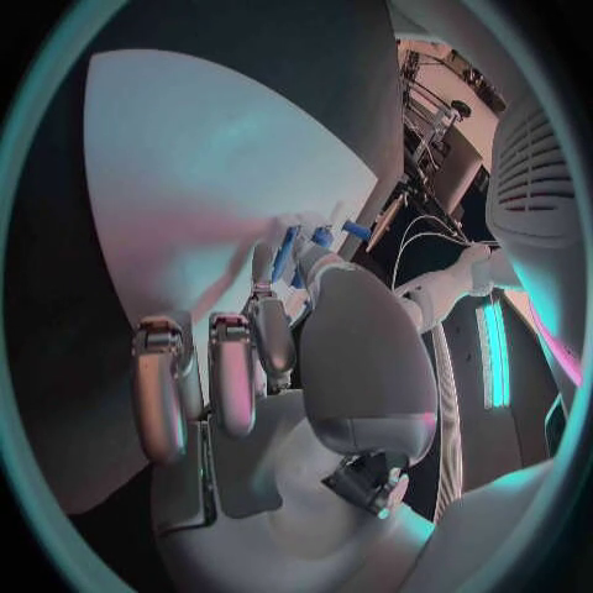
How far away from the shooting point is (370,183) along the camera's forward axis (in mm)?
267

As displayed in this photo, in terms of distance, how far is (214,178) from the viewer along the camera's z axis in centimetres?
6.9

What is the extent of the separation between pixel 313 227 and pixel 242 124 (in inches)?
3.85

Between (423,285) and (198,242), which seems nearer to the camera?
(198,242)

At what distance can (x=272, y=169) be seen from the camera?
9.4 cm

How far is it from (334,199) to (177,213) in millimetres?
177

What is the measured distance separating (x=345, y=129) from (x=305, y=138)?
58 millimetres

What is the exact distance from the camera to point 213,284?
11.5 cm

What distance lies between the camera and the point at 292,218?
141 mm

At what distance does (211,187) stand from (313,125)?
78mm

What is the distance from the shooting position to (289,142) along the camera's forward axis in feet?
0.292

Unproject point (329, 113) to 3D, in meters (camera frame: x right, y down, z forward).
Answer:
(0.027, -0.110, 0.095)

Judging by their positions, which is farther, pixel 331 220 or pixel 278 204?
pixel 331 220

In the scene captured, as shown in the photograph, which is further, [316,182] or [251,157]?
[316,182]

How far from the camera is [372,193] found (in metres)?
0.323

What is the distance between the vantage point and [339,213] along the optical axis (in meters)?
0.228

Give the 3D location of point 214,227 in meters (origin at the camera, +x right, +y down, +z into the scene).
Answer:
(-0.046, -0.031, 0.087)

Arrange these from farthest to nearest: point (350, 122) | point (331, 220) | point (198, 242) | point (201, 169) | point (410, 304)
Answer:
1. point (410, 304)
2. point (331, 220)
3. point (350, 122)
4. point (198, 242)
5. point (201, 169)

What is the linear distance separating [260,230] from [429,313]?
0.407 m

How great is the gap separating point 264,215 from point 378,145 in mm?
219

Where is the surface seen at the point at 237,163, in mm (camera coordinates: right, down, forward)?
(-29, -55, 74)

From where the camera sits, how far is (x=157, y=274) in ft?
0.233

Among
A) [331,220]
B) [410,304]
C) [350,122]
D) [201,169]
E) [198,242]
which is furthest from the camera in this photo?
[410,304]
